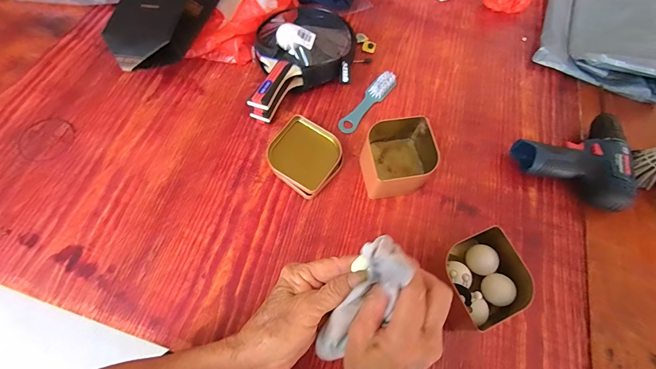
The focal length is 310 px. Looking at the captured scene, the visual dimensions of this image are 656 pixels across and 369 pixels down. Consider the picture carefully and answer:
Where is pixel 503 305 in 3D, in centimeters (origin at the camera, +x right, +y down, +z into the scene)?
(21.6, 15.0, 38.7)

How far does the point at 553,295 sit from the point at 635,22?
1.912 feet

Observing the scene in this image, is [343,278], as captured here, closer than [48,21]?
Yes

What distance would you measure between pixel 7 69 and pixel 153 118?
0.260 meters

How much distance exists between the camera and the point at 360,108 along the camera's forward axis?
1.741 feet

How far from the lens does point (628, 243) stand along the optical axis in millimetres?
457

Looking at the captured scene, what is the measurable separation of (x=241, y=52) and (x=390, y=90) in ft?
0.877

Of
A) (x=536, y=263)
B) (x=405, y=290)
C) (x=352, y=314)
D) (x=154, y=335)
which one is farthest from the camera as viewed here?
(x=536, y=263)

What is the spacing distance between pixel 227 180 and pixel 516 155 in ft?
1.486

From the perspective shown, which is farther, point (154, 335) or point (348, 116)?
point (348, 116)

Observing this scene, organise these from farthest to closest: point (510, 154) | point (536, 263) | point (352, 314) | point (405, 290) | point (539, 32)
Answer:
1. point (539, 32)
2. point (510, 154)
3. point (536, 263)
4. point (352, 314)
5. point (405, 290)

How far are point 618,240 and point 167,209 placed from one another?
649mm

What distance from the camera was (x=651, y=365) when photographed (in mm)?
385

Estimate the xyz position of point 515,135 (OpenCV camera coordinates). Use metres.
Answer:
(0.317, -0.083, 0.533)

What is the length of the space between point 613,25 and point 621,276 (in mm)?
508

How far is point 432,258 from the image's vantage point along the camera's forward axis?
43.2 cm

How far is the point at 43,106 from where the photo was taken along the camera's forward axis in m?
0.487

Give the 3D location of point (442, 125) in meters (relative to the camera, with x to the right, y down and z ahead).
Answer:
(0.194, -0.099, 0.531)

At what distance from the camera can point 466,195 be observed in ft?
1.568

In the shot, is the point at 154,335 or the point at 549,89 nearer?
the point at 154,335

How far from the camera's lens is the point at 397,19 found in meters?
0.645

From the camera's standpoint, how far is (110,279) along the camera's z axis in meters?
0.395

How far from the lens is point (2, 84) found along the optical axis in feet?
1.629
